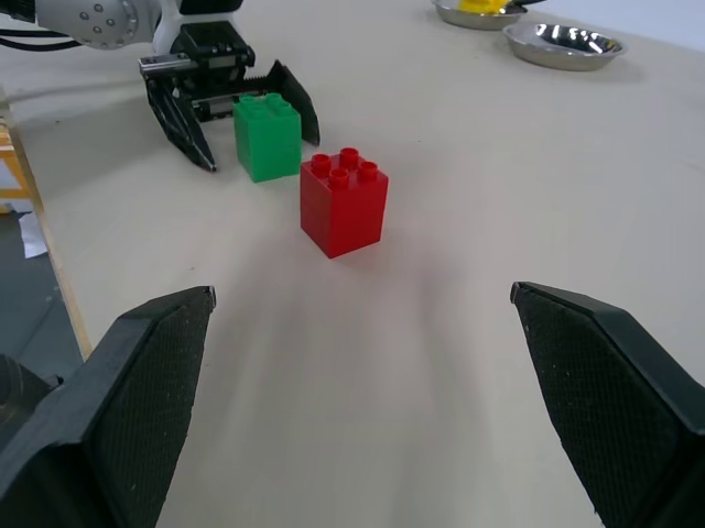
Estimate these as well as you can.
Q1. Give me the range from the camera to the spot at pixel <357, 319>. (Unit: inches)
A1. 7.2

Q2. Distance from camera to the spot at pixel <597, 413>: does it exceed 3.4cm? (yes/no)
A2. Yes

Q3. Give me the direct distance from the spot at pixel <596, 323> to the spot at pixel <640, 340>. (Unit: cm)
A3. 0.7

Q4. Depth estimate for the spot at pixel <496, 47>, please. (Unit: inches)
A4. 21.5

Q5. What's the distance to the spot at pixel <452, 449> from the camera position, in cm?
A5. 14.2

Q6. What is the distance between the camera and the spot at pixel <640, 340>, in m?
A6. 0.069

